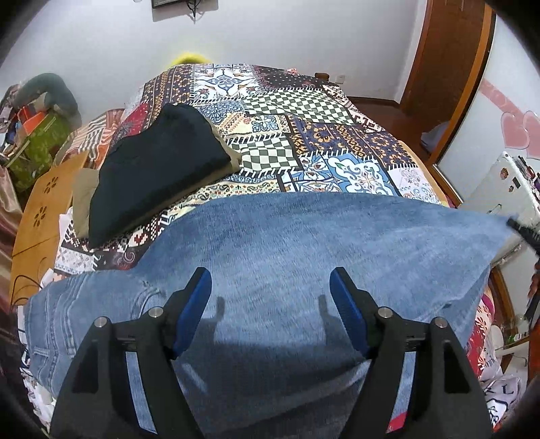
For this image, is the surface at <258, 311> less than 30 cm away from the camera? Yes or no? Yes.
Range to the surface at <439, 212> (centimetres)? Roughly 25.6 cm.
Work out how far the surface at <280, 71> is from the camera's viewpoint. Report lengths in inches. Roughly 22.7 in.
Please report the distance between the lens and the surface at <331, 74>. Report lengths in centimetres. Roughly 142.2 cm.
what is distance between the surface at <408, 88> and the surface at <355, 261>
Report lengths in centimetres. Roughly 235.1 cm.
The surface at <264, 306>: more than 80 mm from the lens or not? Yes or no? Yes.
